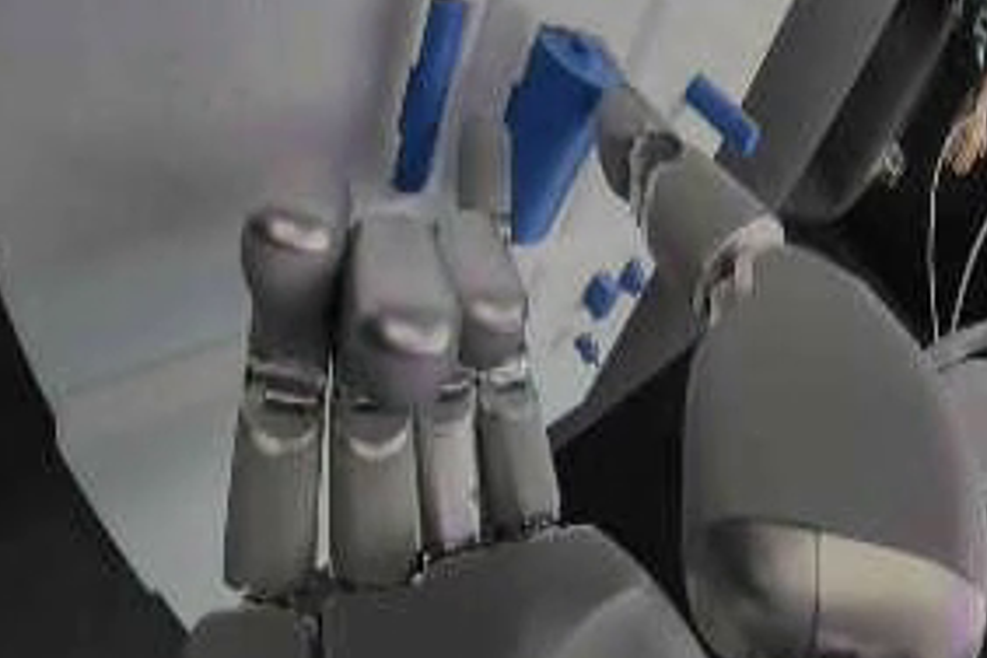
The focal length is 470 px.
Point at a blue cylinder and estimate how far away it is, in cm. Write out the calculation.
Location: (554, 106)
Edge pixels: (504, 116), (584, 151)
Span in pixels = sqrt((584 - 504)**2 + (151 - 116)**2) = 87 px
Actual span ~ 2.7 cm
Depth = focal length * actual span / span in pixels = 470 * 2.7 / 87 = 14.6 cm
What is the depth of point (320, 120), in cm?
12.0
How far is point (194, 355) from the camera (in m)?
0.130
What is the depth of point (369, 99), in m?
0.128
